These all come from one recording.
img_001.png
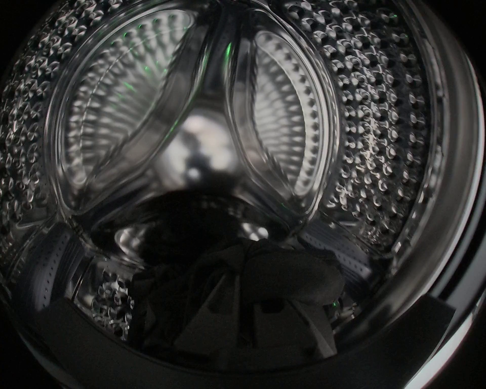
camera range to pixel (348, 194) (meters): 0.214
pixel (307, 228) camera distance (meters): 0.247
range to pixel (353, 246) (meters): 0.166
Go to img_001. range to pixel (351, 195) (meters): 0.210
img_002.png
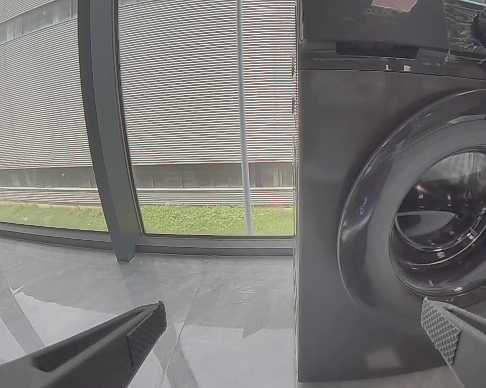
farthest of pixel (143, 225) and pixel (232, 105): pixel (143, 225)
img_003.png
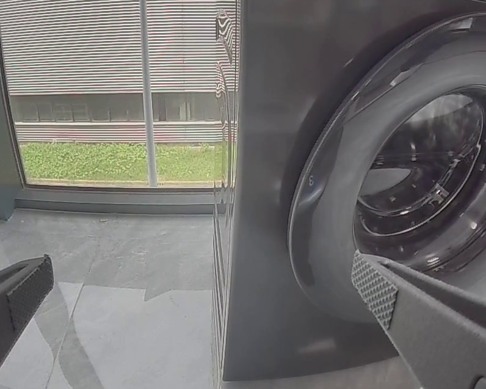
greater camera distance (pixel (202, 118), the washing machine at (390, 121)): pixel (202, 118)
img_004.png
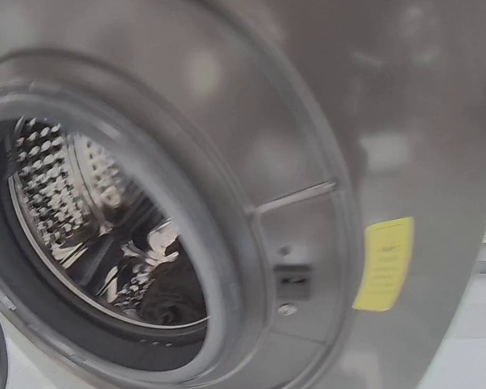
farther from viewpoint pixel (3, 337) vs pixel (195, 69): pixel (3, 337)
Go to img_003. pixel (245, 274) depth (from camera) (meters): 0.451
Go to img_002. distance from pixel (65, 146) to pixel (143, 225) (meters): 0.536
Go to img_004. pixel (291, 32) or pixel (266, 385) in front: pixel (291, 32)
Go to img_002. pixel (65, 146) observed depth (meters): 1.195
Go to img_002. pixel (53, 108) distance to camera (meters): 1.131
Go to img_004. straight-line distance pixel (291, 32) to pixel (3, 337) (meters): 0.463
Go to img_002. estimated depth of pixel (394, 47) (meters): 0.294
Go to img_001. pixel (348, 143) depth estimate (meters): 0.199
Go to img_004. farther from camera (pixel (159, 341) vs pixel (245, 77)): pixel (159, 341)
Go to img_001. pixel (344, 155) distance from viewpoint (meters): 0.215
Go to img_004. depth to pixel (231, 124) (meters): 0.121
